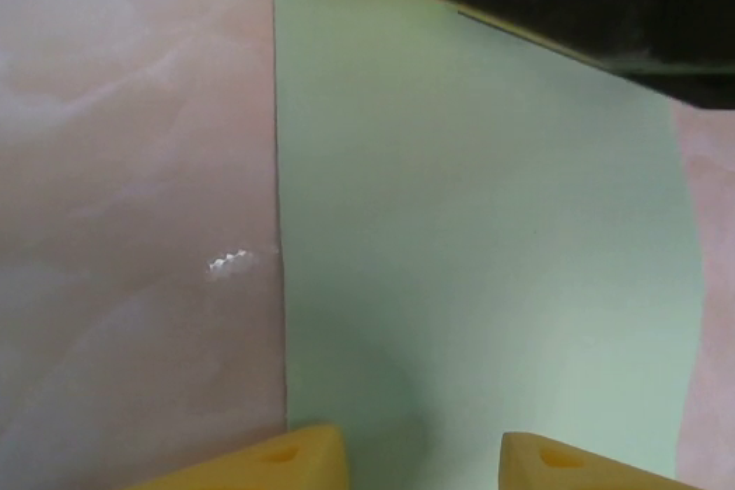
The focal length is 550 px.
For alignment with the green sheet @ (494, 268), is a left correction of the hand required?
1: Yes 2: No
2: No

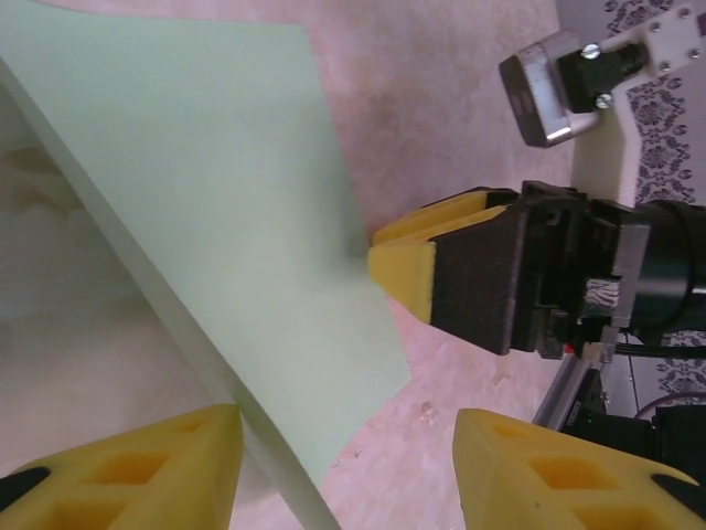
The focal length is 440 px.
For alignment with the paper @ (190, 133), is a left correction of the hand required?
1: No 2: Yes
2: Yes

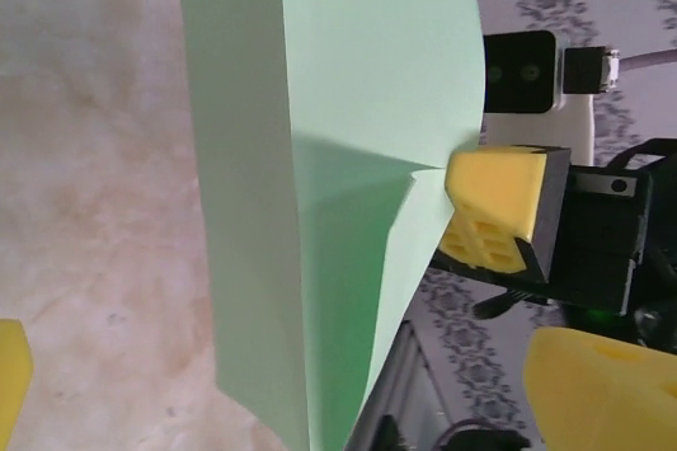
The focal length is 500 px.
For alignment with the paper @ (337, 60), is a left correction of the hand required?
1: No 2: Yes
1: No

